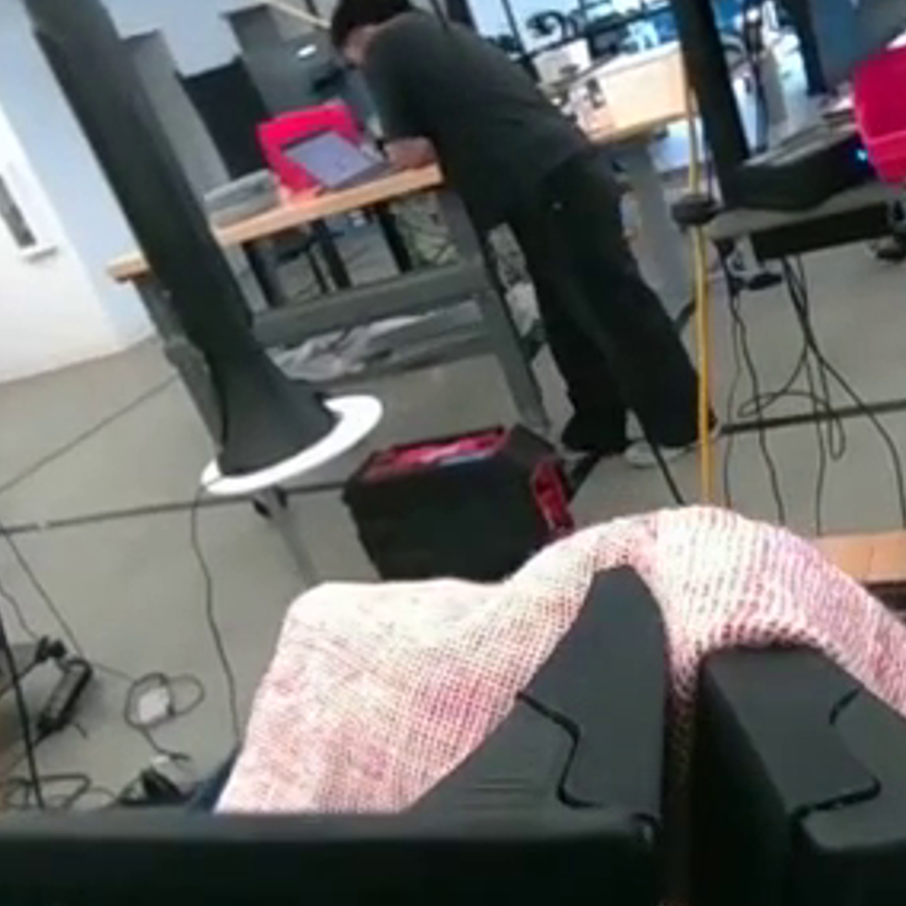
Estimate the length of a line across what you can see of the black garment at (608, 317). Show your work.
Physical size ≈ 72.3 cm
Endpoints: (562, 162), (638, 419)
Size in the image = √((638 − 562)² + (419 − 162)²) = 268 px
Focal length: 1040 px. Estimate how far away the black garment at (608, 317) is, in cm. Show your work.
Depth = focal length × physical size / size in the image = 1040 × 72.3 / 268 = 280.6 cm
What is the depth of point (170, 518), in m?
3.870
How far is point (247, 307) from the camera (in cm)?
209.3
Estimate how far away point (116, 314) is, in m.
5.465
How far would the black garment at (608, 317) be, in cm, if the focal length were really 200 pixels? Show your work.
Depth = focal length × physical size / size in the image = 200 × 72.3 / 268 = 54.0 cm
